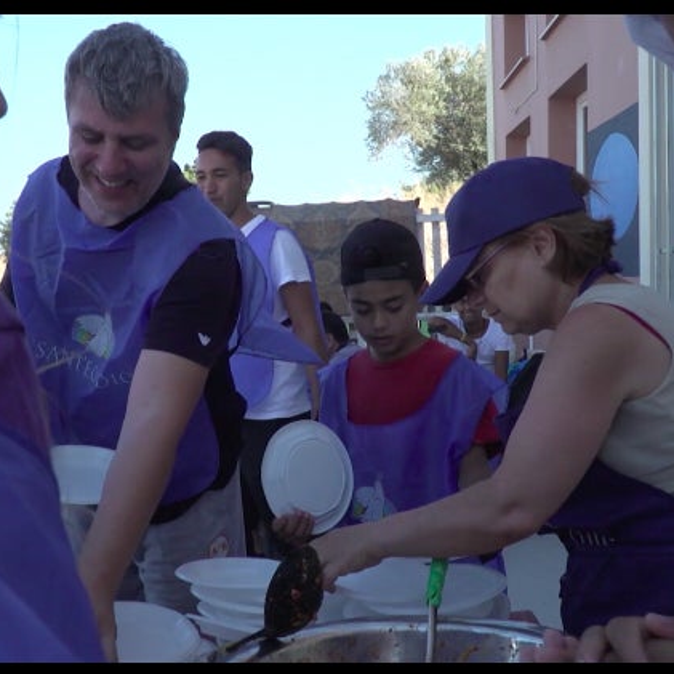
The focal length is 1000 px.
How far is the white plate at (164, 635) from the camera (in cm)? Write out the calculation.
Endpoints: (116, 640), (203, 641)
True span ~ 11.3 cm
Span in pixels = sqrt((203 - 116)**2 + (641 - 640)**2) = 87 px
Depth = focal length * true span / span in pixels = 1000 * 11.3 / 87 = 129.9 cm
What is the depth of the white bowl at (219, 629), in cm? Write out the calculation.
Endpoints: (187, 615), (258, 629)
True span ~ 10.0 cm
Span in pixels = sqrt((258 - 187)**2 + (629 - 615)**2) = 72 px
Depth = focal length * true span / span in pixels = 1000 * 10.0 / 72 = 138.9 cm
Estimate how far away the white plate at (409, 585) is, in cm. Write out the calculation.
Endpoints: (335, 587), (506, 587)
True span ~ 25.2 cm
Span in pixels = 506 - 335 = 171 px
Depth = focal length * true span / span in pixels = 1000 * 25.2 / 171 = 147.4 cm
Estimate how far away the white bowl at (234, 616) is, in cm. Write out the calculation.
Endpoints: (198, 613), (263, 621)
True span ~ 9.0 cm
Span in pixels = sqrt((263 - 198)**2 + (621 - 613)**2) = 65 px
Depth = focal length * true span / span in pixels = 1000 * 9.0 / 65 = 138.5 cm
